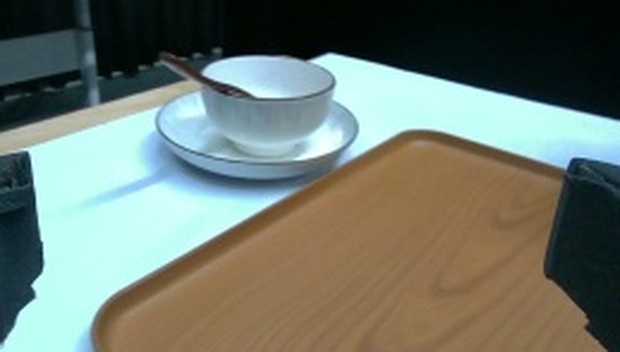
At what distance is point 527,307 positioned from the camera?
1.038ft

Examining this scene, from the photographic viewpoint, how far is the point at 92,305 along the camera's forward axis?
0.933 ft

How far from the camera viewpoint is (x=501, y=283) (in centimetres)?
33.3

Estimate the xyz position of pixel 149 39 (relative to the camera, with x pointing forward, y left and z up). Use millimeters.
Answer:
(2663, 856, 728)

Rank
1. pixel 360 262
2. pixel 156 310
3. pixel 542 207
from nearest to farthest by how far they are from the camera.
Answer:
1. pixel 156 310
2. pixel 360 262
3. pixel 542 207

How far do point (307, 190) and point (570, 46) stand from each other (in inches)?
40.44

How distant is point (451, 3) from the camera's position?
1.349 metres

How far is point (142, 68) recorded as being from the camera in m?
2.688

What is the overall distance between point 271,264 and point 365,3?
4.359 feet

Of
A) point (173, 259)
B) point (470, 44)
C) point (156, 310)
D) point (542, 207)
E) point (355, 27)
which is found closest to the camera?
point (156, 310)

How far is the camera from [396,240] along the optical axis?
0.365m

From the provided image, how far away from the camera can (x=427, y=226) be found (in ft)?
1.262

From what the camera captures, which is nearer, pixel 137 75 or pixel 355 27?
pixel 355 27

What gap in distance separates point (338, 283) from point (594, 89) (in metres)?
1.090

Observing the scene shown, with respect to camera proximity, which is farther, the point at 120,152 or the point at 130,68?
the point at 130,68

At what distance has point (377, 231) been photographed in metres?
0.375

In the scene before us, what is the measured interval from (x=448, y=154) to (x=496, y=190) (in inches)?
2.74

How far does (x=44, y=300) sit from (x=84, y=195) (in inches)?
4.75

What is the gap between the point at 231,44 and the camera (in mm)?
1816

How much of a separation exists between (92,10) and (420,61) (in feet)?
5.422

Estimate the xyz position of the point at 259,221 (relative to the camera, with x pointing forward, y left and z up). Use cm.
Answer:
(35.9, 3.6, -3.1)

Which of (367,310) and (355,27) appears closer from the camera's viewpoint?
(367,310)

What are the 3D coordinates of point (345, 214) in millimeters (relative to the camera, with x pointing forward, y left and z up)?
(391, -25, -28)
